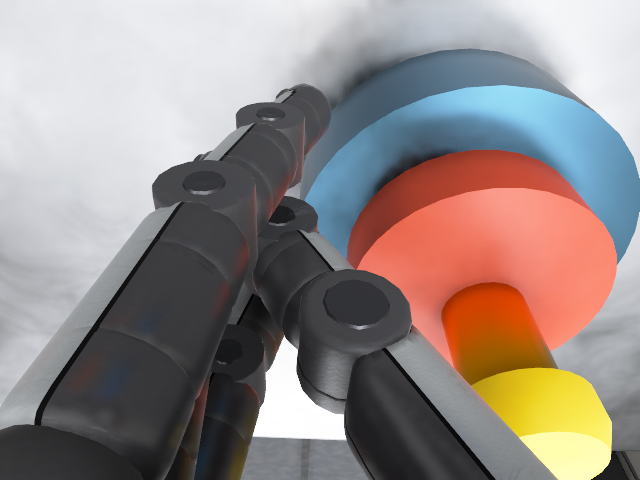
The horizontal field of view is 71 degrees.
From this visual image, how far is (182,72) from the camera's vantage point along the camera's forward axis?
0.707ft

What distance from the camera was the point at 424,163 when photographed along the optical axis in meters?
0.184

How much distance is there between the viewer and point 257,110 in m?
0.105

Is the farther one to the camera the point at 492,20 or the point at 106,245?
the point at 106,245

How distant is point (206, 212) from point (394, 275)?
11.7 centimetres

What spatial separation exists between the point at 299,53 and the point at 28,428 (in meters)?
0.198

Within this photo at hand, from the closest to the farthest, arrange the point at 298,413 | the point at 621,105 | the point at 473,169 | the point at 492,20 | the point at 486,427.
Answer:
the point at 486,427
the point at 473,169
the point at 492,20
the point at 621,105
the point at 298,413

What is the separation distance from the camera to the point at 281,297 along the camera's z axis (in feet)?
0.308

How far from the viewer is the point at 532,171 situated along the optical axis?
0.169m

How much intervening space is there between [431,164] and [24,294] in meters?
0.291

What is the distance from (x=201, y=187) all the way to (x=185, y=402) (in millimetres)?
36

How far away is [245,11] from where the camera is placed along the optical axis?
0.652 ft

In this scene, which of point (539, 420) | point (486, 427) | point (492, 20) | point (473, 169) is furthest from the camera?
point (492, 20)

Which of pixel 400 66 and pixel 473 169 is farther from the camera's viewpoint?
pixel 400 66

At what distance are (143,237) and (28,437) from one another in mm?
30

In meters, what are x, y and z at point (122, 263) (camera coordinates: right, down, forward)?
(-0.027, 0.003, 0.061)

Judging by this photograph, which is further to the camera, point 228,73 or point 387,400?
point 228,73

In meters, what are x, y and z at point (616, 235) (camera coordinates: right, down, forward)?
(0.139, -0.002, 0.209)

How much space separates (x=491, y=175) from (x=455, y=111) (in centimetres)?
2.9

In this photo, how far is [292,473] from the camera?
2184 mm

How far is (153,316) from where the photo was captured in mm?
53

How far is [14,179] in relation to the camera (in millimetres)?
254

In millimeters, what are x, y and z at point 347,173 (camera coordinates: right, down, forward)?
(12, -28, 190)
